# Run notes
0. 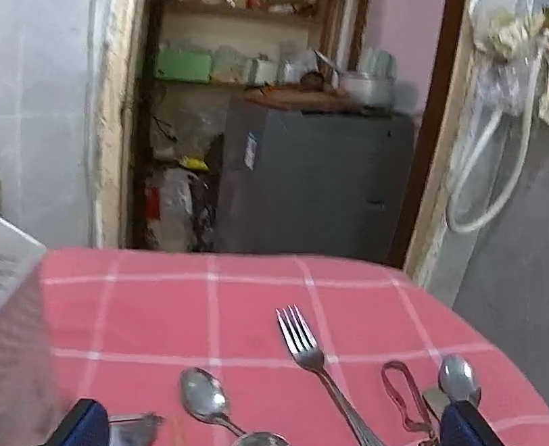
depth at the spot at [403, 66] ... 138 centimeters
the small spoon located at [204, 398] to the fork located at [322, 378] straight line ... 10 centimeters
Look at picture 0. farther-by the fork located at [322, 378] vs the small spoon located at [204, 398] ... 5 centimeters
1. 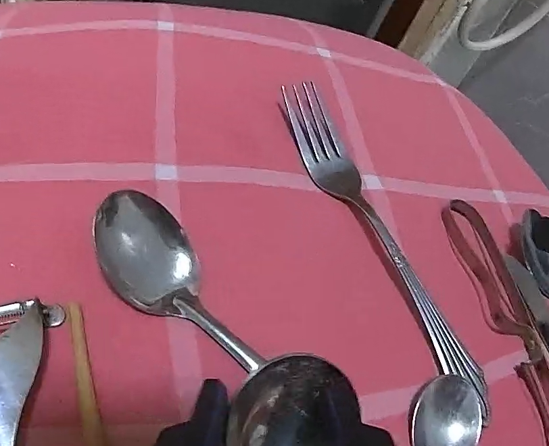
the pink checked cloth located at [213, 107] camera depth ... 20 centimeters
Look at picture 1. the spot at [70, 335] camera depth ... 12 centimeters
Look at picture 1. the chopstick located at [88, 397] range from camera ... 11 centimeters
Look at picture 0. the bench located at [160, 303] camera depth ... 37 centimeters
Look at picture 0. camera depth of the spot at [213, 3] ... 185 centimeters
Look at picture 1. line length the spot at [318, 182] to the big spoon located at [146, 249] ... 9 centimeters
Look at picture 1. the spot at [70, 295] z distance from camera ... 13 centimeters
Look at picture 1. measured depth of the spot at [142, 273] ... 13 centimeters
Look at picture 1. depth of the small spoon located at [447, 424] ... 13 centimeters
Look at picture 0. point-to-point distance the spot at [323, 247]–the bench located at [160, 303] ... 99 centimeters
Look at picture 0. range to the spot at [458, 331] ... 40 centimeters
